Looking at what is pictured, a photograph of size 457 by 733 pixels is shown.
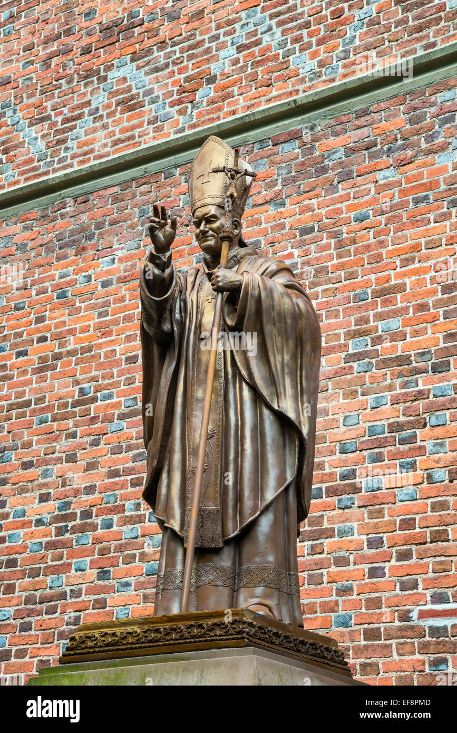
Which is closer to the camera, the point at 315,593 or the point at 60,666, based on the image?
the point at 60,666

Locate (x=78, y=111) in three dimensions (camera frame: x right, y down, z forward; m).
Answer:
(-1.06, -1.80, 7.58)

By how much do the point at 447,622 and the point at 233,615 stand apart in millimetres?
2248

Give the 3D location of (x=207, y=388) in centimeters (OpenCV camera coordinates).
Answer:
(-7, 8, 379)

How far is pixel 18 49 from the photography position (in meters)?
8.06

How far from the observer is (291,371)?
4.05 m

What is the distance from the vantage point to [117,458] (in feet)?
21.2

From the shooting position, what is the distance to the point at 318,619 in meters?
5.45

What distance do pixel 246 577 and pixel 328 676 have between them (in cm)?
44

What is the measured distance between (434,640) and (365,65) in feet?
11.1

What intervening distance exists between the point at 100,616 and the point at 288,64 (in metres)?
3.58

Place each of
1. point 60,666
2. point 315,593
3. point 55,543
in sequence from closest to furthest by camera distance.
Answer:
1. point 60,666
2. point 315,593
3. point 55,543

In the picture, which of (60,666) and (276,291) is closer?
(60,666)

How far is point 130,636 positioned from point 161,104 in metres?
4.71

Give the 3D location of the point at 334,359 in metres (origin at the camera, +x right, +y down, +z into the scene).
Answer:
(0.59, -0.04, 5.94)

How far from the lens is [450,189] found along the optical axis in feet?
19.4

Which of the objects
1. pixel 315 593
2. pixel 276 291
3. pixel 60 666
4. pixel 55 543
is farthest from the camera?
pixel 55 543

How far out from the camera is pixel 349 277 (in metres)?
6.06

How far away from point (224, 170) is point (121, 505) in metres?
2.76

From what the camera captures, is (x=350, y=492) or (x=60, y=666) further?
(x=350, y=492)

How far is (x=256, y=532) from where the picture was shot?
3742mm

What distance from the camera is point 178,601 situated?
12.2 ft

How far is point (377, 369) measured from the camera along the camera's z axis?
579 centimetres
